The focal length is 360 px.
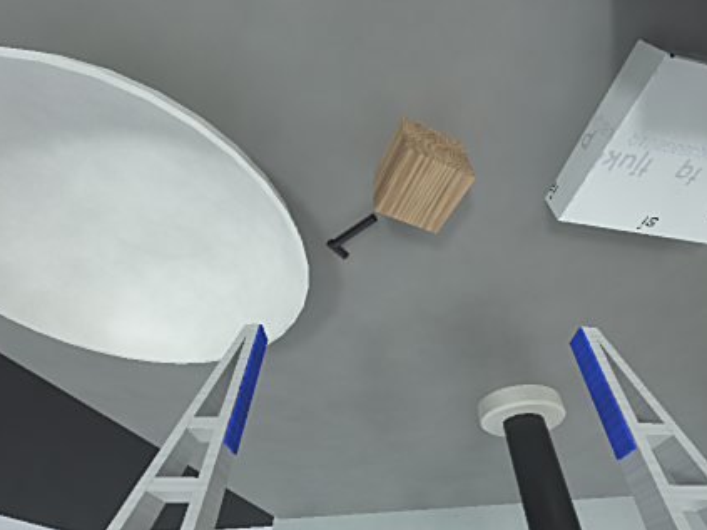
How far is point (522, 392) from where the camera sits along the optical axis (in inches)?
14.29

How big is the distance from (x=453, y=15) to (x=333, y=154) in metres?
0.086

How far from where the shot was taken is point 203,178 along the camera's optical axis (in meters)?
0.211

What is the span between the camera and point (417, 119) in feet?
0.605

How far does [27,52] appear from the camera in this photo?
0.130 metres

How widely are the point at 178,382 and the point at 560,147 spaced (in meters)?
0.391

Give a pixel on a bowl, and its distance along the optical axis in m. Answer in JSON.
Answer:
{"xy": [112, 213], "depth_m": 0.232}

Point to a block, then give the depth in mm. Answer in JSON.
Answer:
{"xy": [422, 176], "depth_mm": 167}

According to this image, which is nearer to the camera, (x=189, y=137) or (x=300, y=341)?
(x=189, y=137)

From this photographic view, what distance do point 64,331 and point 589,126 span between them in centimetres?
33.5

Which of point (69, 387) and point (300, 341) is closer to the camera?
point (300, 341)

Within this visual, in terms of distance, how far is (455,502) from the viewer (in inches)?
26.80

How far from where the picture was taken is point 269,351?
0.339m

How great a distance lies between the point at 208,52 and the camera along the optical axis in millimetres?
170

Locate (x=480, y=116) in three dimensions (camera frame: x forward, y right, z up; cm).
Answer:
(18.1, 6.6, 7.6)

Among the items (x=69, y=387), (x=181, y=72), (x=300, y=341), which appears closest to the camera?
(x=181, y=72)

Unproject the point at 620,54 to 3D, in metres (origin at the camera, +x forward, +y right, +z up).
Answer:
(0.158, 0.123, 0.097)

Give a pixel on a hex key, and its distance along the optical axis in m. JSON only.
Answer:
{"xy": [350, 234], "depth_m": 0.232}

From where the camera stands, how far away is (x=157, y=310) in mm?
270

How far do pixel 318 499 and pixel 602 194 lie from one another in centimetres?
70.3

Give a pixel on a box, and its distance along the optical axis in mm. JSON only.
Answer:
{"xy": [686, 147], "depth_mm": 162}
